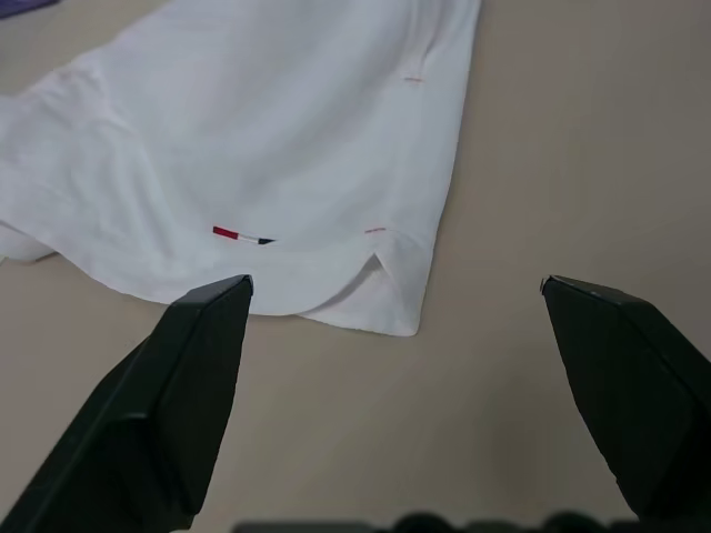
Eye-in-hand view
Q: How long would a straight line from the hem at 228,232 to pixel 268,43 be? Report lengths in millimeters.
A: 126 millimeters
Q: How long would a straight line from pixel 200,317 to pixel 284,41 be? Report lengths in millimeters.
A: 241 millimeters
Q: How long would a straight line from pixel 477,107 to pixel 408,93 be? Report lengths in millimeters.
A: 38 millimeters
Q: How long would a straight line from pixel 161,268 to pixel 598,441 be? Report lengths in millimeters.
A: 203 millimeters
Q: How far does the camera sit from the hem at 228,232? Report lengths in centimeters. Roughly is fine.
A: 22 centimeters
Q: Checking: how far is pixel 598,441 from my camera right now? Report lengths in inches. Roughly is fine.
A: 3 inches
